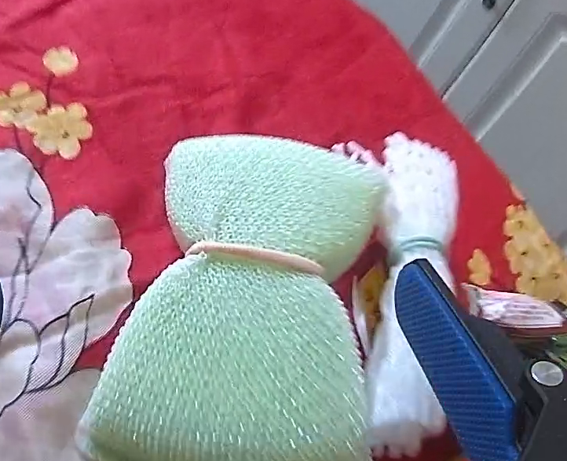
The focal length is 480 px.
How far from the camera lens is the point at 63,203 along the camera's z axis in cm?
17.0

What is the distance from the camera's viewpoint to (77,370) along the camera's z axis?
5.68 inches

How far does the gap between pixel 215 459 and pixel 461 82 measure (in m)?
0.724

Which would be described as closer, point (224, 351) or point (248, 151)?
point (224, 351)

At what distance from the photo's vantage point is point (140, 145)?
0.651 feet

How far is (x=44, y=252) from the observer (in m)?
0.158

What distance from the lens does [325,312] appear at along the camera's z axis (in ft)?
0.467

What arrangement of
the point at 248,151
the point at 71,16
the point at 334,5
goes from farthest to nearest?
1. the point at 334,5
2. the point at 71,16
3. the point at 248,151

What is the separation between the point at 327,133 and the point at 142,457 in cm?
18.1

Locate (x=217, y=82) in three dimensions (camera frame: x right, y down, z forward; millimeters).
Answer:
(-33, -75, 236)

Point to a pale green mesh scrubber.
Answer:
[232, 364]

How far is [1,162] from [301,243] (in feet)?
0.392

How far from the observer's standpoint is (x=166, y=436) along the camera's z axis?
4.96 inches

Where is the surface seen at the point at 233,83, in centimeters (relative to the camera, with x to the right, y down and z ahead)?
(-2.5, -7.6, 24.1)

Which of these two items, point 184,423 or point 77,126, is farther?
point 77,126

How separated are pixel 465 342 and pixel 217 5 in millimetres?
248

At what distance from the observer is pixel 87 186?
0.178 meters

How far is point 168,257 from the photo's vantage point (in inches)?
7.08
